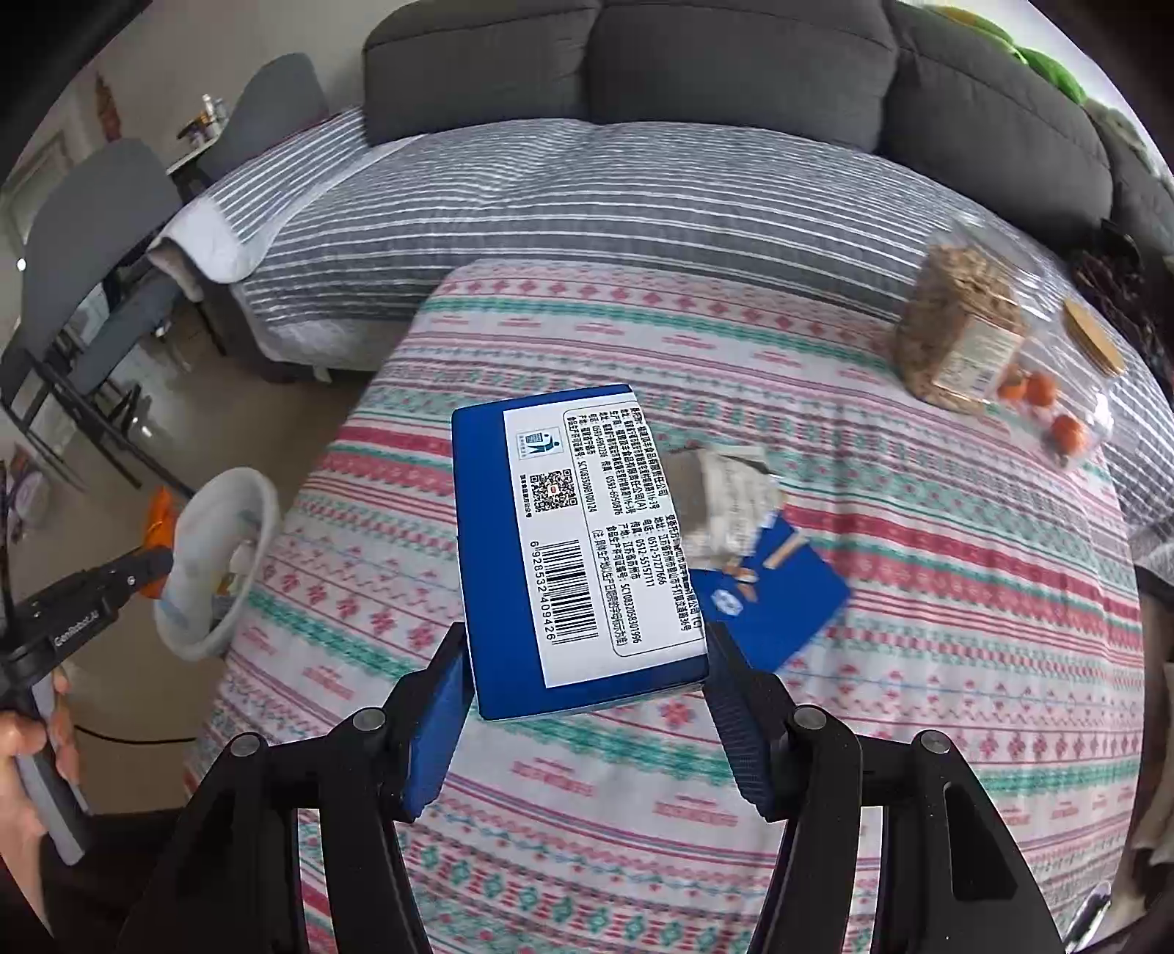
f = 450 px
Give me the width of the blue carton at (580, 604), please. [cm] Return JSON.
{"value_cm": 5.4}

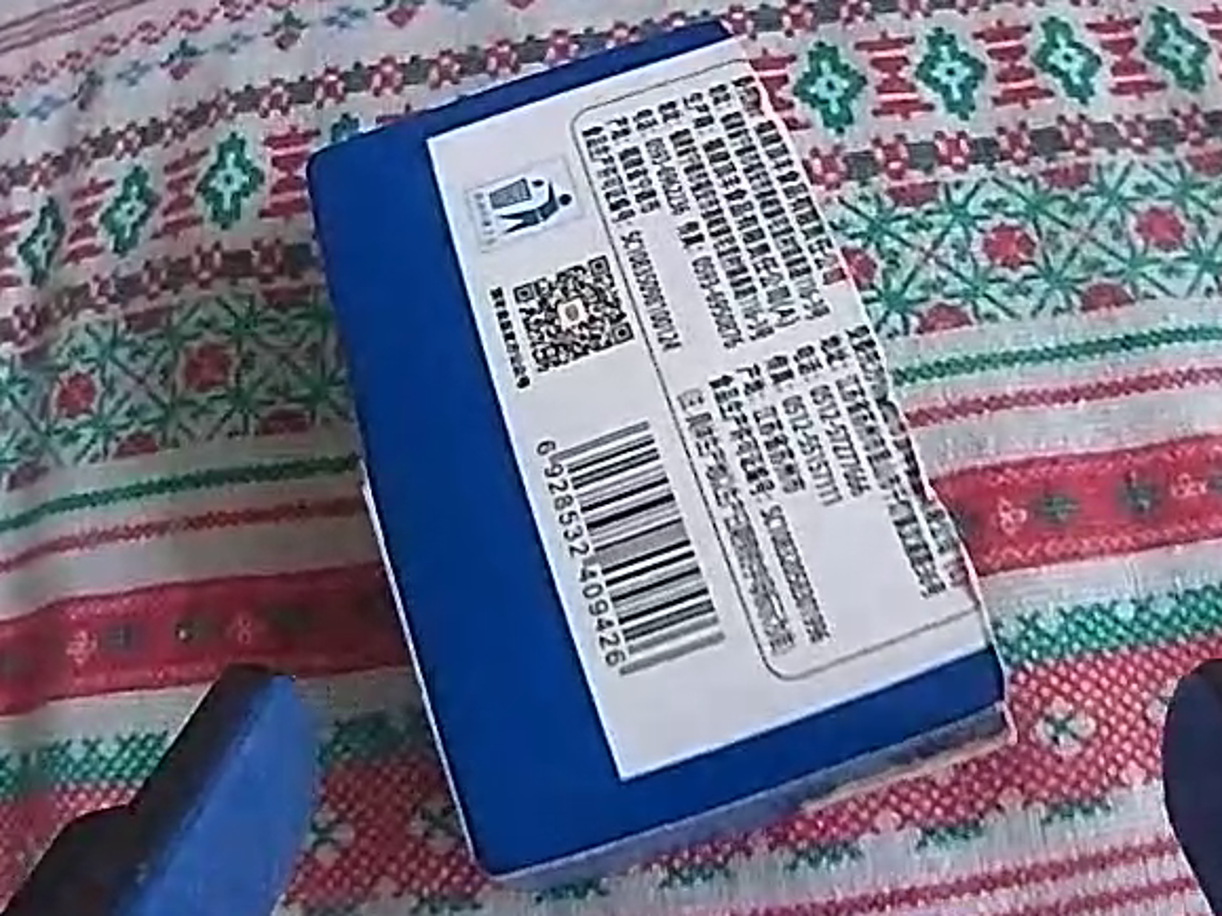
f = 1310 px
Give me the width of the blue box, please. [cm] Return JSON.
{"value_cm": 5.6}

